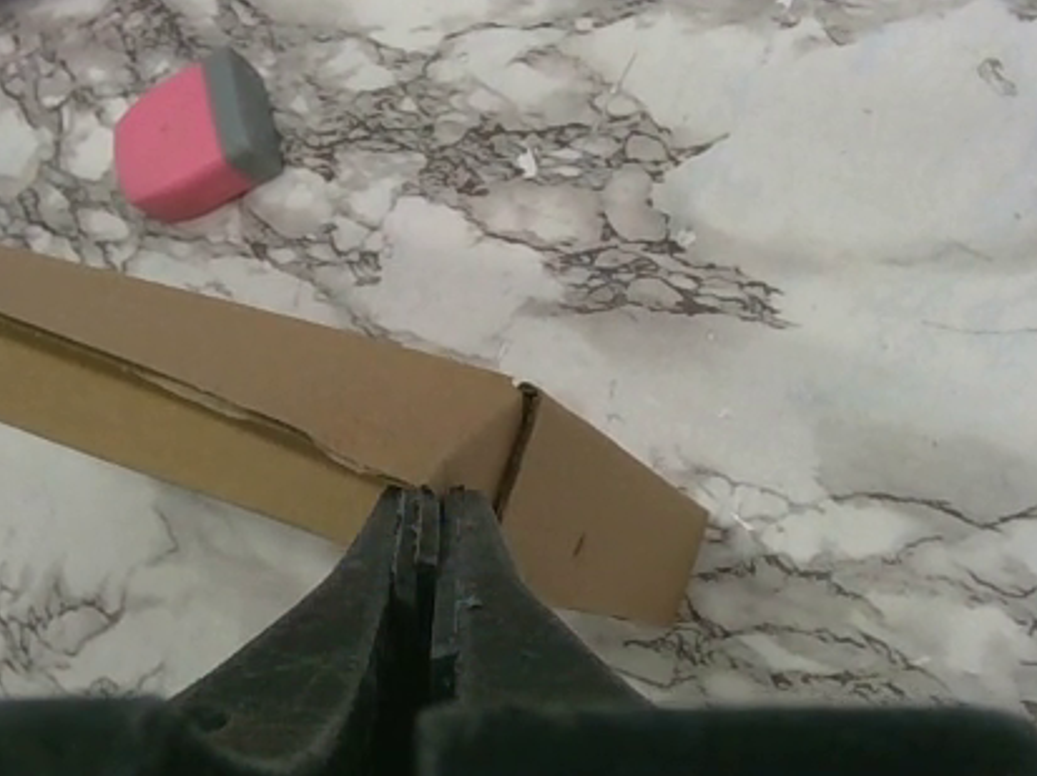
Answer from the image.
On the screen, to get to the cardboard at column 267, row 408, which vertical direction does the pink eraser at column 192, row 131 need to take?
down

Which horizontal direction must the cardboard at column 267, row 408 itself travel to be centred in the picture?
right

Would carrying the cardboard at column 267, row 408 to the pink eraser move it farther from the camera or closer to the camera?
farther

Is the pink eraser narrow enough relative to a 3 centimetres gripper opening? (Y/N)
N

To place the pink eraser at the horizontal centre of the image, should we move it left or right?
right

